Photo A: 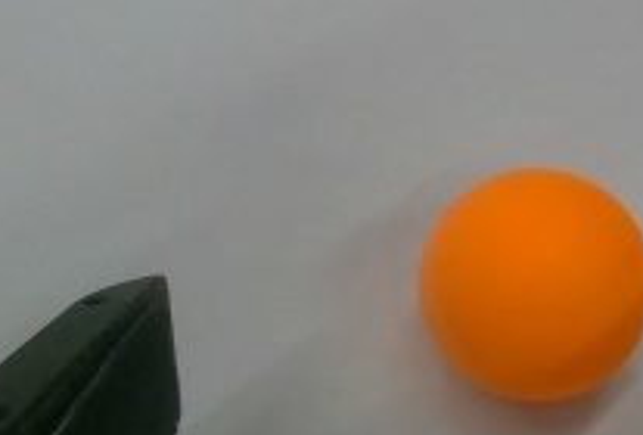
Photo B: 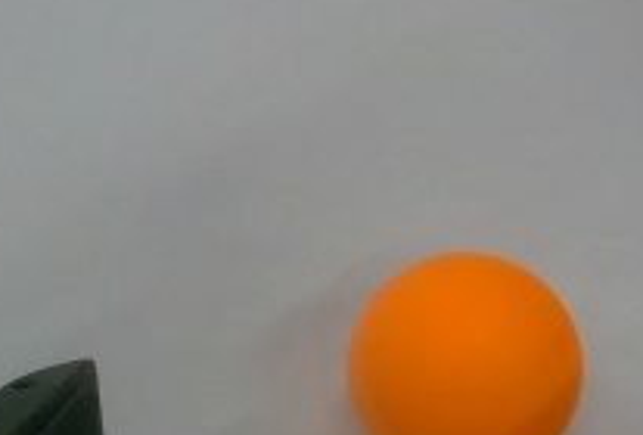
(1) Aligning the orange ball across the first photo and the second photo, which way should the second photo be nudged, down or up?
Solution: up
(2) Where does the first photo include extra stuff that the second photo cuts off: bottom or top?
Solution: bottom
